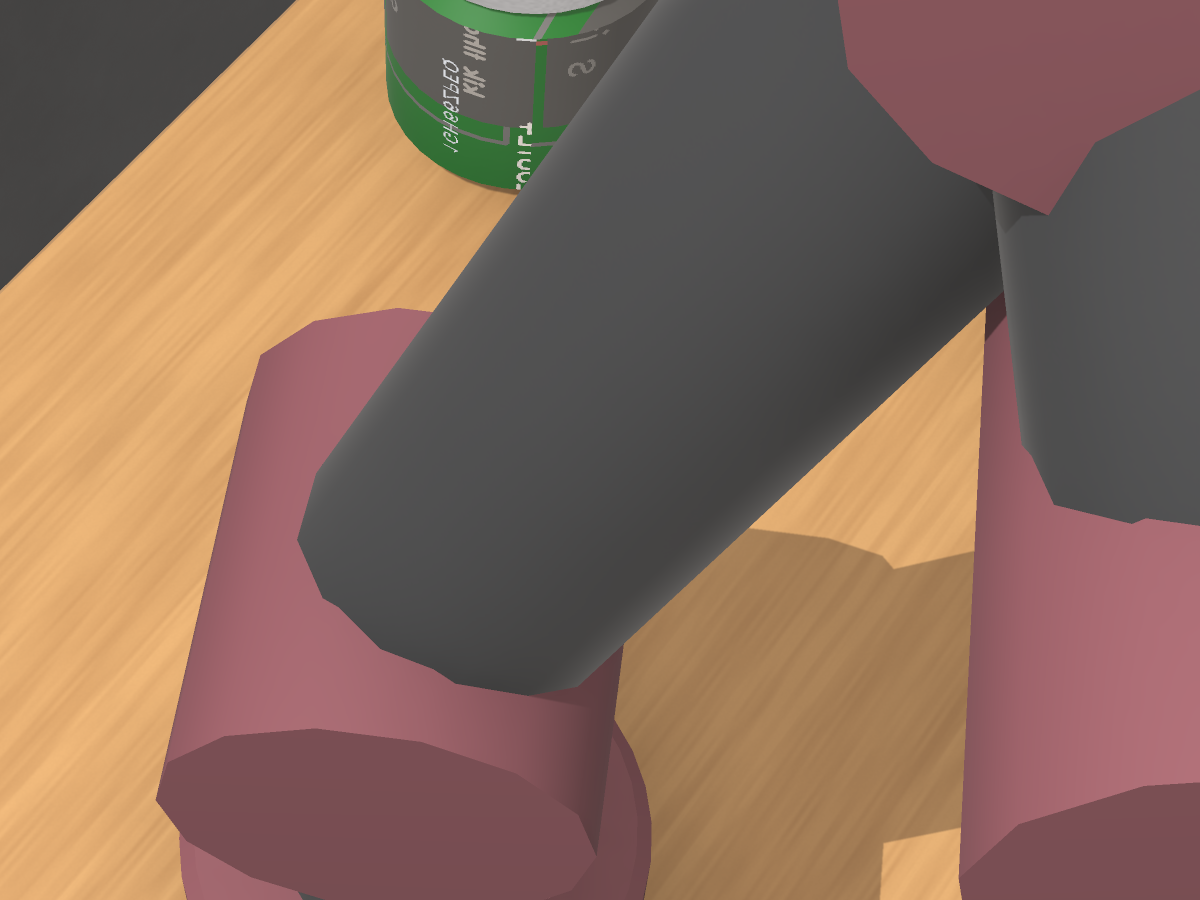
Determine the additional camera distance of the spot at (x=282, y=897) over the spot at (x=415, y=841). 10.8 centimeters
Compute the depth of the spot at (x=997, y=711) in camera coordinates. 35.8 centimeters
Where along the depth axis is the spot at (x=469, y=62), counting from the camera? 76.2 centimeters
